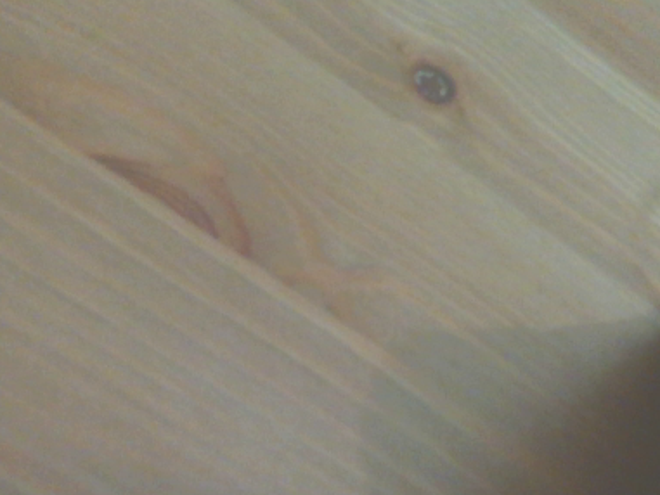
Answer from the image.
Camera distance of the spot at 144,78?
18.2 centimetres

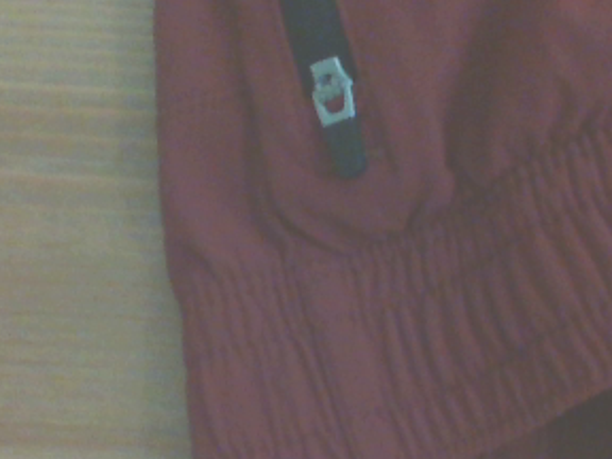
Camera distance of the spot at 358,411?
22.0 centimetres

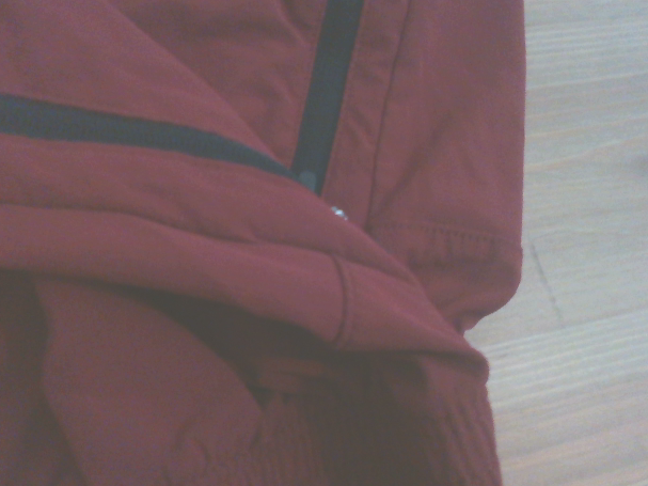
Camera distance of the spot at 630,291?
19.8 centimetres

